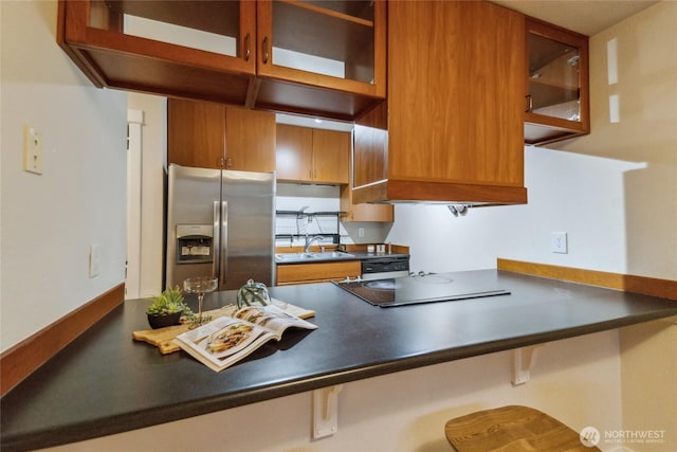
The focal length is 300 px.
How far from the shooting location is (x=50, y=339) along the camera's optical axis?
75 centimetres

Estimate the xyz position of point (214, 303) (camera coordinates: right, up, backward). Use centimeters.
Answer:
(-55, -34, -133)

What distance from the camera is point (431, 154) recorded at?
1272 mm

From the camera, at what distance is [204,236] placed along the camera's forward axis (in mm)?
2439

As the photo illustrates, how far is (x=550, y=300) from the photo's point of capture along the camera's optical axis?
138 cm

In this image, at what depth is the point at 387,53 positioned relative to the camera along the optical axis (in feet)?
3.95

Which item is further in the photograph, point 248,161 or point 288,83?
point 248,161

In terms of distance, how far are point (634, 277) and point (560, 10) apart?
1347 mm

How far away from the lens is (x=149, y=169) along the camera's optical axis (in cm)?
231

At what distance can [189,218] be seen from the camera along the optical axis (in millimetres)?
2396

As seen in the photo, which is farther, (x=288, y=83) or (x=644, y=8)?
(x=644, y=8)

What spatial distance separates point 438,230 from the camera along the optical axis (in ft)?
9.65

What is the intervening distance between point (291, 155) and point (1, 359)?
3.01 meters

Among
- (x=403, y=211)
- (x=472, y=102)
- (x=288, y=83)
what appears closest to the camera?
(x=288, y=83)

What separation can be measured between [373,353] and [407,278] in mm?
1150

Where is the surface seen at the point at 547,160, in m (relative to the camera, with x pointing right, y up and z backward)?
(1.30, 0.41, -1.86)

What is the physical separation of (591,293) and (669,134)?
80 cm

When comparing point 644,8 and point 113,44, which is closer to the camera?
point 113,44

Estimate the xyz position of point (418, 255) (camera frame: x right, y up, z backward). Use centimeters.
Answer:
(89, -33, -330)

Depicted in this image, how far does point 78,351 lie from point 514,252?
2.31 m

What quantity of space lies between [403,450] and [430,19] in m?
1.71

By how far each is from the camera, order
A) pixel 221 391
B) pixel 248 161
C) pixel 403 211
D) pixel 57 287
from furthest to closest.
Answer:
pixel 403 211, pixel 248 161, pixel 57 287, pixel 221 391

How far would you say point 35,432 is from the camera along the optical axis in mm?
521
